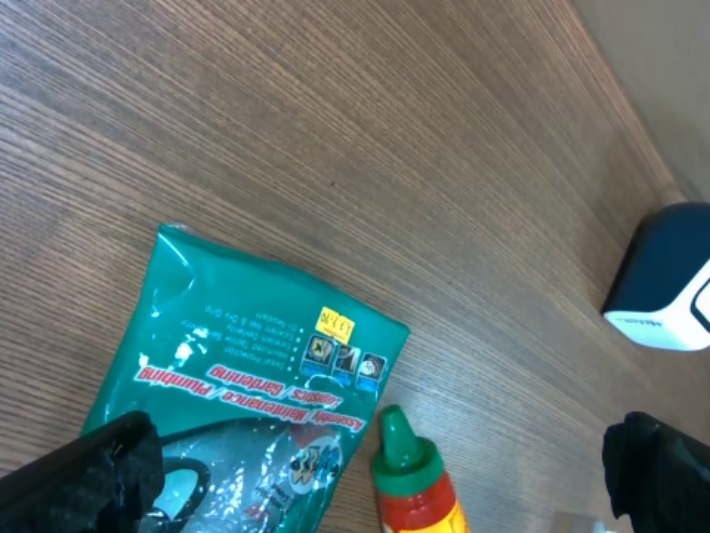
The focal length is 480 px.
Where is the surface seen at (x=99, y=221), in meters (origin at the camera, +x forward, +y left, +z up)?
(0.199, 0.101, 0.018)

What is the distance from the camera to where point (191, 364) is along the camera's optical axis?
21.1cm

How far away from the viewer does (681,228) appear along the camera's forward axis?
14.23 inches

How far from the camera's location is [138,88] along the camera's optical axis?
198mm

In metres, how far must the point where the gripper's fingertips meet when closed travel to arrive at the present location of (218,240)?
0.152

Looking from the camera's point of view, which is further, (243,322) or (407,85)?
(407,85)

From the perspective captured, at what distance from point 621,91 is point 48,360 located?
0.407 m

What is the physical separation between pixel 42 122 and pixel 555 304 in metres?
0.330

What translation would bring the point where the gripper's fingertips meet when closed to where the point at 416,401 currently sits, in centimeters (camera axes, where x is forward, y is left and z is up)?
(20.4, -3.3, -5.1)

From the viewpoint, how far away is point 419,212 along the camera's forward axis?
27.8 centimetres

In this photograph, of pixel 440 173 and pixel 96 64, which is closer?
pixel 96 64

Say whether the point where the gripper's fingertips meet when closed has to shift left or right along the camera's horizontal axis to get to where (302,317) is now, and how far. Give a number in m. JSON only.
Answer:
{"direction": "left", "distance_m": 0.031}

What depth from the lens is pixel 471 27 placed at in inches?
10.91

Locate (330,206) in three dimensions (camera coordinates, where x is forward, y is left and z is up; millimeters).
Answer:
(249, 12, 31)

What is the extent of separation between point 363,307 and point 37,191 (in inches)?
5.80

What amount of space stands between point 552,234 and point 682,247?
0.363ft

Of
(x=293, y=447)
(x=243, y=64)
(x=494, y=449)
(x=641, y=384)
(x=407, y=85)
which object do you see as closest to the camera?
(x=243, y=64)

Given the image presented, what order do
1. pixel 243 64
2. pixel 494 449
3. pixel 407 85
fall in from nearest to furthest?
pixel 243 64, pixel 407 85, pixel 494 449

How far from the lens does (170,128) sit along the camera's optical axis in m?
0.206

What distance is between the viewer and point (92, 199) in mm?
196

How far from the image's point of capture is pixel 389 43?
9.92 inches

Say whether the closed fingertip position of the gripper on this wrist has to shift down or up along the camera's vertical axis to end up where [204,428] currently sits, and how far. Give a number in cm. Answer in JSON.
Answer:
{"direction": "down", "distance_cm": 3.8}

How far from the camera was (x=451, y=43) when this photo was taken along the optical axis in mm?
271

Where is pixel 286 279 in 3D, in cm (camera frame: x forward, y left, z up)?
(22.8, 3.2, -0.6)

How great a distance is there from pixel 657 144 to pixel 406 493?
1.172 ft

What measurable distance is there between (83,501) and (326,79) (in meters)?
0.208

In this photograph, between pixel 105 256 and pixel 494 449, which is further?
pixel 494 449
